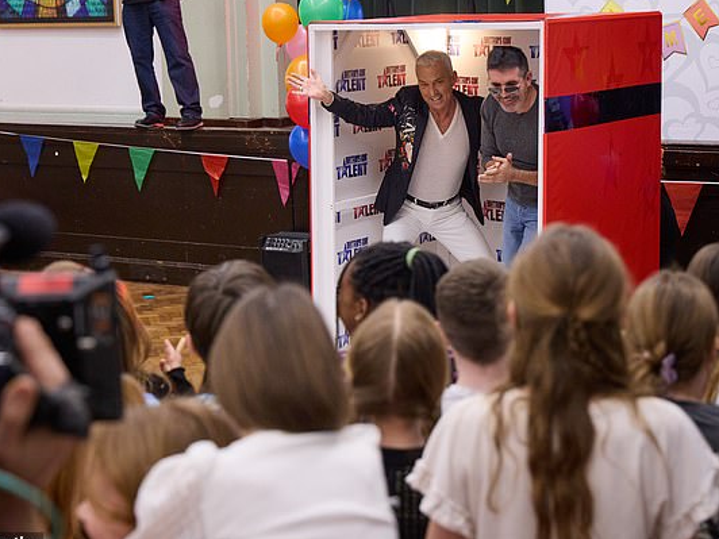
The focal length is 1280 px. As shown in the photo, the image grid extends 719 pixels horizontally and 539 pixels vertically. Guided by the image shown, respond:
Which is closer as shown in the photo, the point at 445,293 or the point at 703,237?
the point at 445,293

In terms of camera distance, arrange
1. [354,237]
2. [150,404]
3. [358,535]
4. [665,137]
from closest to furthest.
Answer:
1. [358,535]
2. [150,404]
3. [354,237]
4. [665,137]

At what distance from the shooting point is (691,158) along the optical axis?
6449 mm

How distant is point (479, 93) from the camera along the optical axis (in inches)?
230

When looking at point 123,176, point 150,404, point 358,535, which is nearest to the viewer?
point 358,535

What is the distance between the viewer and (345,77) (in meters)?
5.53

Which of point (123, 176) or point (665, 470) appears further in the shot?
point (123, 176)

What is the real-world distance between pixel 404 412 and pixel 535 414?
41 centimetres

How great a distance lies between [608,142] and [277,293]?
369cm

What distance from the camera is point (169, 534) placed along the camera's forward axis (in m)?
1.70

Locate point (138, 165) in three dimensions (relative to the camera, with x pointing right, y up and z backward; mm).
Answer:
(-1338, 630, -7736)

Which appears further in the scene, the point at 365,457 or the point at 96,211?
the point at 96,211

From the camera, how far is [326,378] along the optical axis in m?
1.75

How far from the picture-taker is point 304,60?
230 inches

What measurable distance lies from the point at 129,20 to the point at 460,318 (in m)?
5.49

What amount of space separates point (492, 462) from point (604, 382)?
8.3 inches

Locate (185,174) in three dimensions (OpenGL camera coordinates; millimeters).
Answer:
(-1034, 563, -7609)

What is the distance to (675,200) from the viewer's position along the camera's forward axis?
6.52 meters

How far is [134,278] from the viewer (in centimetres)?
791

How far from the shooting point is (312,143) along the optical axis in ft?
17.8

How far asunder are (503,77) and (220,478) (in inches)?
148

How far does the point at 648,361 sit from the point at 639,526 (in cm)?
45

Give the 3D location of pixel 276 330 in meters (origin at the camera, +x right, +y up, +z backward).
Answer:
(-0.11, -0.08, -1.75)
